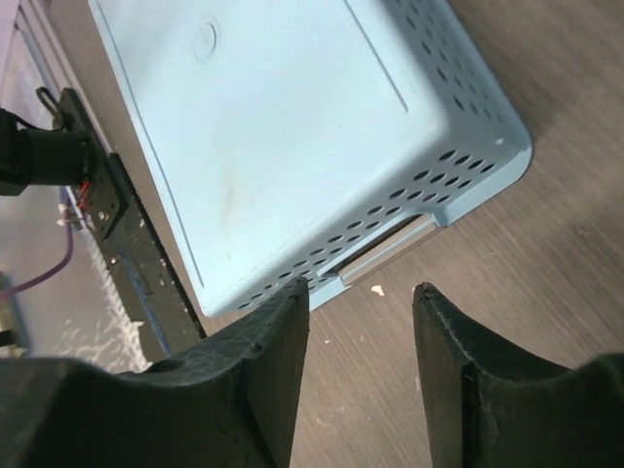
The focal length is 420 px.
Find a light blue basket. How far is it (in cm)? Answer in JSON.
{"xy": [331, 131], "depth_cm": 18.8}
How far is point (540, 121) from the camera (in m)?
0.21
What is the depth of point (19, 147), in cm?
43.4
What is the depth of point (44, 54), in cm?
57.7
